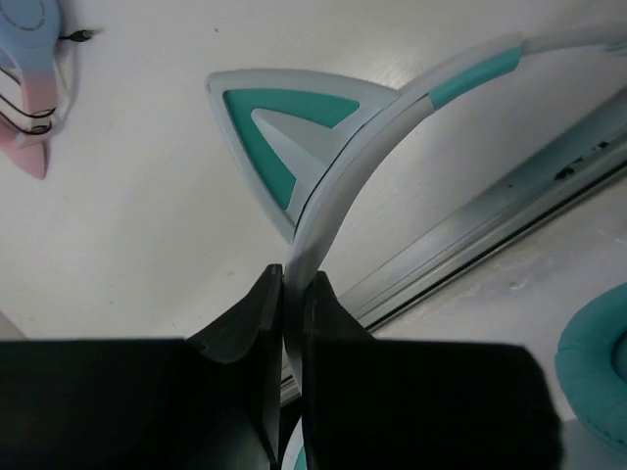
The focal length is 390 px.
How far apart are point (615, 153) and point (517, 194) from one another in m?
0.057

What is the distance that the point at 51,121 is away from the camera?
353 mm

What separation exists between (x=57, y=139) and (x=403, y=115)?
0.405 metres

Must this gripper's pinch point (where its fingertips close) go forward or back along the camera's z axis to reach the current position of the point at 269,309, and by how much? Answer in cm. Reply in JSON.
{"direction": "back", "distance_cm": 4.6}

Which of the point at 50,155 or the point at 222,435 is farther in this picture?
the point at 50,155

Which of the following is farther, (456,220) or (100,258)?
(100,258)

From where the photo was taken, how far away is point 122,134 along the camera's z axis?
14.05 inches

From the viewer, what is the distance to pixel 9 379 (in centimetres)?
3.3

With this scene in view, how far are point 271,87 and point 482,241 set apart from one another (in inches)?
8.55

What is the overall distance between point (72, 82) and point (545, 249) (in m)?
0.424

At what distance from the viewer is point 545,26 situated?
0.217 meters

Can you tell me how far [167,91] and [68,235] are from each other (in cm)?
23.3

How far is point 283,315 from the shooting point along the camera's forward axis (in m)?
0.118

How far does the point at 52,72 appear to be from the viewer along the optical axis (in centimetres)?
32.7

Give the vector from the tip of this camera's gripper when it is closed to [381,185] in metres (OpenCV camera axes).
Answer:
(0.057, -0.056, 0.138)

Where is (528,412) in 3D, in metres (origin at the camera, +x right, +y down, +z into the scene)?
(0.018, 0.015, 0.032)

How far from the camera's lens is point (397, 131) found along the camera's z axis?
4.53 inches

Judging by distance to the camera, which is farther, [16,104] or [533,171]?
[16,104]

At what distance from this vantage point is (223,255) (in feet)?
1.207

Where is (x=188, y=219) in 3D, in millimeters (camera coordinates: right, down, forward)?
(-119, -18, 367)

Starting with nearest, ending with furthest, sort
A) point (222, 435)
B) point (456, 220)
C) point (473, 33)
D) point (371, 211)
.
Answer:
point (222, 435), point (473, 33), point (456, 220), point (371, 211)

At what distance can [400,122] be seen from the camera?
0.114m

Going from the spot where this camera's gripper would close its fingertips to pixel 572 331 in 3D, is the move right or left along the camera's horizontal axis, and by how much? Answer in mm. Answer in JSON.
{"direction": "right", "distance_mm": 127}

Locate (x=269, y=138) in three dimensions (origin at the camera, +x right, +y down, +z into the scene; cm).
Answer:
(-1.3, -3.0, 11.6)

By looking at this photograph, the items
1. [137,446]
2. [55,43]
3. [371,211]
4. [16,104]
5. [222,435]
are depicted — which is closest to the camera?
[137,446]

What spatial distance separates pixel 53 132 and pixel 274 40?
264mm

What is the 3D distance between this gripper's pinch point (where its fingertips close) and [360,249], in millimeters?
170
